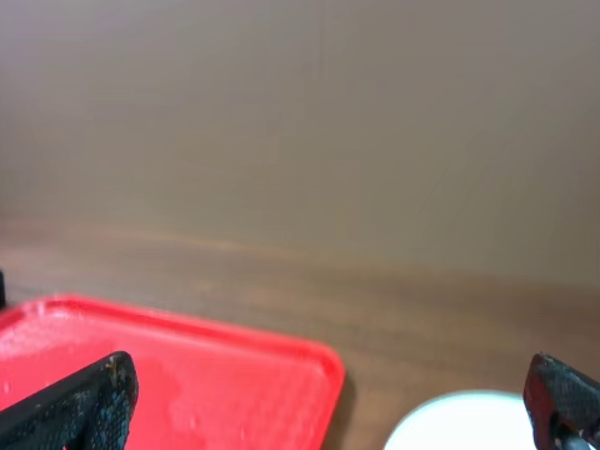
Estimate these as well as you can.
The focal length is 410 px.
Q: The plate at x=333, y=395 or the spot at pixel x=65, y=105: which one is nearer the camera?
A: The plate at x=333, y=395 sits closer.
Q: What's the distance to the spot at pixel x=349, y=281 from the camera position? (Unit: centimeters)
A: It's 58.9 centimeters away.
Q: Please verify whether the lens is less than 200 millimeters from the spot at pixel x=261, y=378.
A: Nope
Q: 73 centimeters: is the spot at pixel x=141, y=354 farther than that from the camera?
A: Nope
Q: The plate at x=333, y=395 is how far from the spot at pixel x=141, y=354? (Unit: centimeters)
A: I get 21.2 centimeters.
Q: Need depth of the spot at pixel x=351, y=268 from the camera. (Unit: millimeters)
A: About 632 millimeters from the camera.
